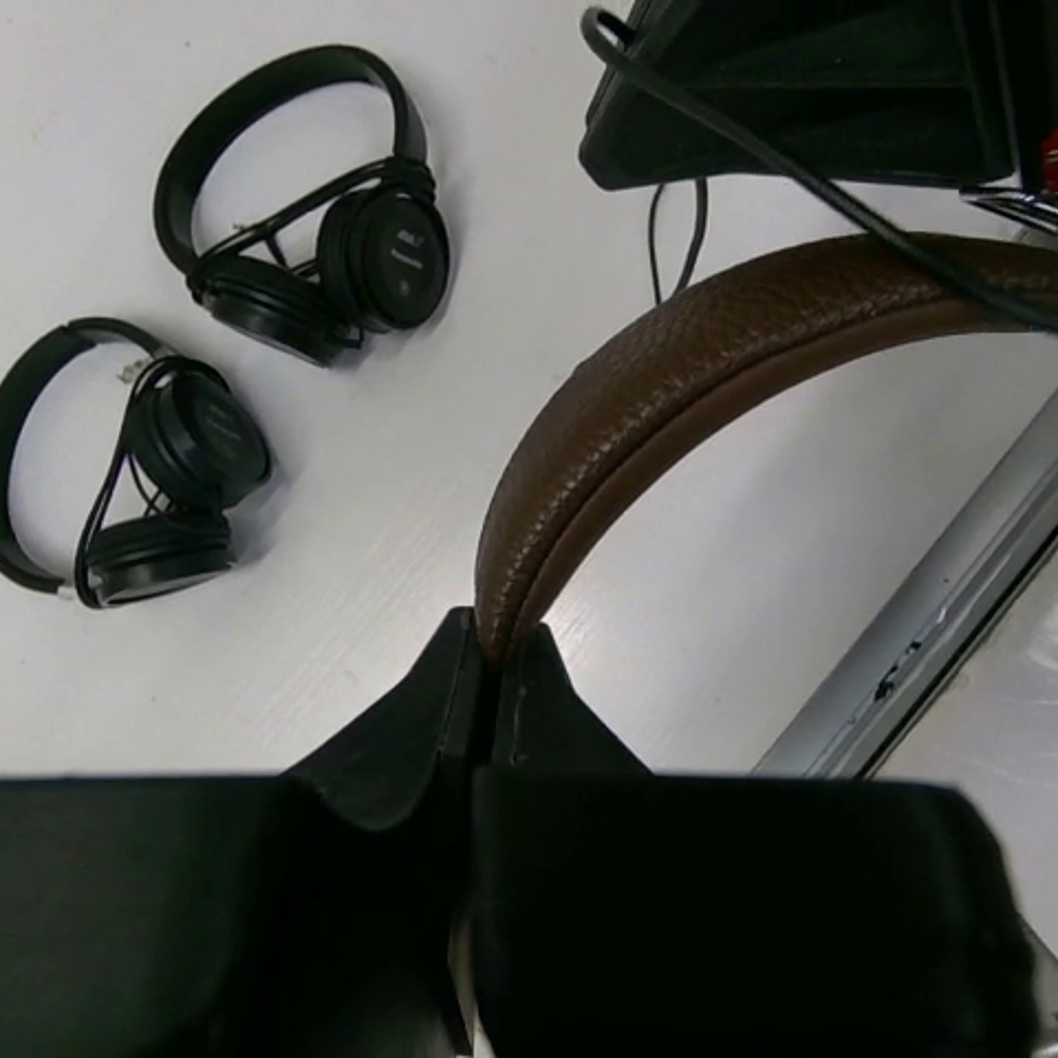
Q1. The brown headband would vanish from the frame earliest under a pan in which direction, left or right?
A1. Left

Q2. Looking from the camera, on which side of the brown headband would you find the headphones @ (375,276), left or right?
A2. Left

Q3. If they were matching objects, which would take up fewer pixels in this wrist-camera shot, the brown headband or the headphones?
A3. The headphones

